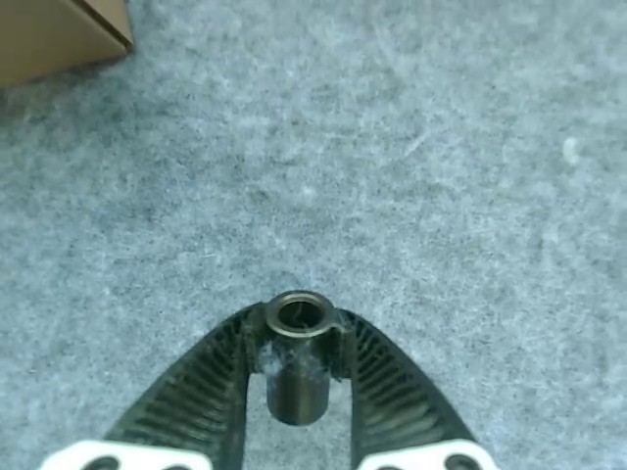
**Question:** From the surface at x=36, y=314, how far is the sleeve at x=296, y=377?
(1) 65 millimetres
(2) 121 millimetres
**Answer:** (2)

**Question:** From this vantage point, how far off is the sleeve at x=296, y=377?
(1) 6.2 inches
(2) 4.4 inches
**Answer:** (2)

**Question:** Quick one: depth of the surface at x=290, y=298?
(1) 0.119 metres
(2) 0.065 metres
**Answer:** (1)

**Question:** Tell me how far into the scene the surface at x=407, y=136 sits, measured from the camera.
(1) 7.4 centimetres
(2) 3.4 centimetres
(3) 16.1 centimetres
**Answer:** (3)

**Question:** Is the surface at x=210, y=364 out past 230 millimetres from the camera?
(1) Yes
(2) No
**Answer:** (2)

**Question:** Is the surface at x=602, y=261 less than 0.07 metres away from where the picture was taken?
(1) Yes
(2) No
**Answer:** (2)

